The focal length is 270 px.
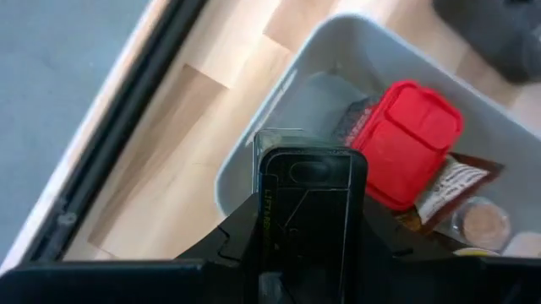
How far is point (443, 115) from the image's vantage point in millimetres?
146

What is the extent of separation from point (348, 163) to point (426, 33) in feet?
0.724

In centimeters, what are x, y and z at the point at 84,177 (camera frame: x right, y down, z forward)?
(-15.1, 1.9, 21.8)

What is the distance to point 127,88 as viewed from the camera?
22.0cm

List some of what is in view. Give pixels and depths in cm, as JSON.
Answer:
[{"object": "red lidded box", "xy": [409, 141], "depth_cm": 14.6}]

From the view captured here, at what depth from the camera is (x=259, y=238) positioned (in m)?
0.079

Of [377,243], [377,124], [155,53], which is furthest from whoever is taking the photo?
[155,53]

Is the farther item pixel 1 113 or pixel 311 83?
pixel 1 113

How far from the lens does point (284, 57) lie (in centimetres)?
23.1

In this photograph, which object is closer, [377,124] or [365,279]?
[365,279]

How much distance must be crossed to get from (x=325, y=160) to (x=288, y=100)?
160 mm

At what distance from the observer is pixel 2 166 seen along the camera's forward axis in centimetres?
97.3

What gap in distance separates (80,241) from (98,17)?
3.280 feet

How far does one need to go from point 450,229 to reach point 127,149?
0.250m

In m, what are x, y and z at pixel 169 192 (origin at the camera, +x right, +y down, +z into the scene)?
(-0.087, 0.032, 0.230)

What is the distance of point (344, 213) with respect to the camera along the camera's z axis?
75 millimetres

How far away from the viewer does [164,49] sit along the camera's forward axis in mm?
217

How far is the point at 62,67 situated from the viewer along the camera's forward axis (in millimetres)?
952
